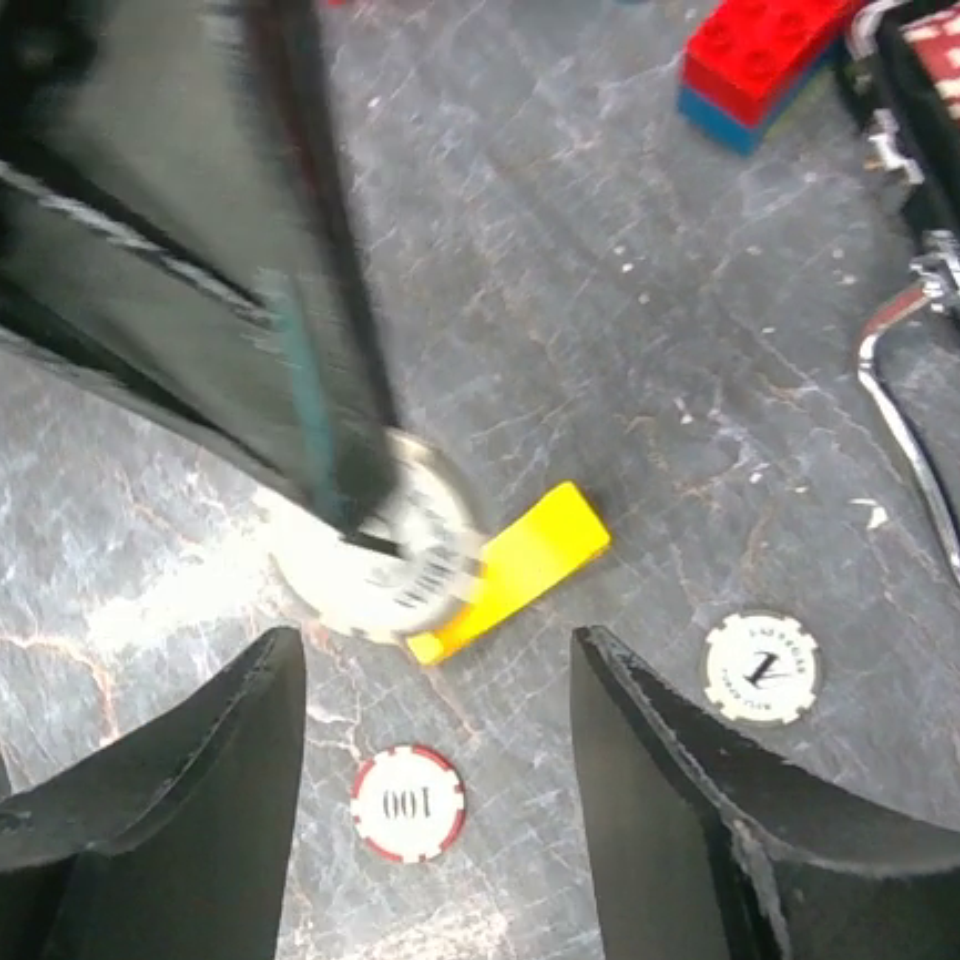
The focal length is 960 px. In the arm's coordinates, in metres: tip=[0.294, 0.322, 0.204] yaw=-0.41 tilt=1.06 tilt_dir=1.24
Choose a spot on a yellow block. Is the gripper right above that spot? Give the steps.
Yellow block: at (553, 542)
Where the gripper would land: (527, 675)
Gap right in the image ≈ 0.010 m
Gap up in the image ≈ 0.044 m
Image right, in the arm's axes = (cos(yaw), sin(yaw)) = (cos(-0.41), sin(-0.41)) = (0.917, -0.399)
Image up, in the arm's axes = (-sin(yaw), cos(yaw)) = (0.399, 0.917)
Move = gap right · image right + gap up · image up = 0.010 · (0.917, -0.399) + 0.044 · (0.399, 0.917) = (0.027, 0.036) m
Goal = tip + move = (0.294, 0.322) + (0.027, 0.036) = (0.321, 0.358) m
Distance to move = √(0.027² + 0.036²) = 0.045 m
Lined up (within 0.02 m)? 0.045 ≥ 0.02, so no
